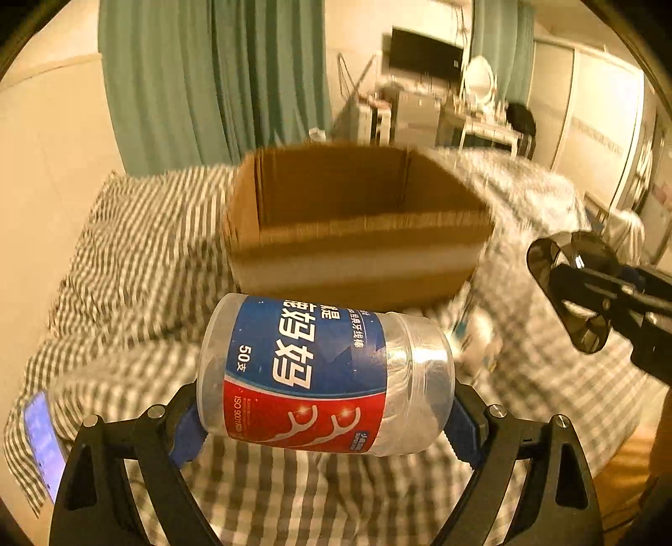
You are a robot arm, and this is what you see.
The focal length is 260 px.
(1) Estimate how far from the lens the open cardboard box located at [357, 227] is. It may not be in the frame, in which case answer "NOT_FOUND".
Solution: 0.20 m
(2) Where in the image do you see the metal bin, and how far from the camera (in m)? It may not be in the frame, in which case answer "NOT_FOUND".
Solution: NOT_FOUND
